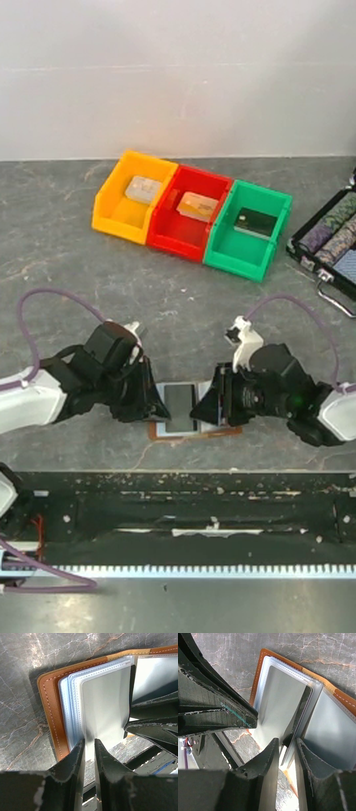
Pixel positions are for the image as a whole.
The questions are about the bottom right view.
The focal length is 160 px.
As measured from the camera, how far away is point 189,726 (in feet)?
0.544

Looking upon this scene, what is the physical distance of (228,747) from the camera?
29.2 centimetres

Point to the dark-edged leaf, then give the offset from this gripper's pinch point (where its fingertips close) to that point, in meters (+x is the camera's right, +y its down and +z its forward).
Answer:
[303, 709], offset (0.011, -0.028, -0.019)

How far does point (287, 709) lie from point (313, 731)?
0.031 meters

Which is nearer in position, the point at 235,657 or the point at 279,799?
the point at 279,799

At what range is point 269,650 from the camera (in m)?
0.167

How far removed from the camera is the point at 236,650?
0.225 m

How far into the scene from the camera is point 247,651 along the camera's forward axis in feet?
0.672

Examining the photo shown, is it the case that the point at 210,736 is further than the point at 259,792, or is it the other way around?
the point at 210,736

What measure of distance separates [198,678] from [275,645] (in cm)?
8.2

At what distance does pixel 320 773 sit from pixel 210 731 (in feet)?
0.412

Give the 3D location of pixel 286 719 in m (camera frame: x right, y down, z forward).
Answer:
(0.018, -0.002, 0.146)

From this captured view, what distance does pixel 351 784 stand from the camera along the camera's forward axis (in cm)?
2.9

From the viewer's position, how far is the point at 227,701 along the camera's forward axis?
154 mm

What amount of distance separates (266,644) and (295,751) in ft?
0.398

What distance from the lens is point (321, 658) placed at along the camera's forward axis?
4.93 inches

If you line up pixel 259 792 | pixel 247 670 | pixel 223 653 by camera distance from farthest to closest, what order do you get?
pixel 223 653
pixel 247 670
pixel 259 792

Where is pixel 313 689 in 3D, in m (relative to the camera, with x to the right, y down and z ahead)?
(0.036, -0.025, 0.121)
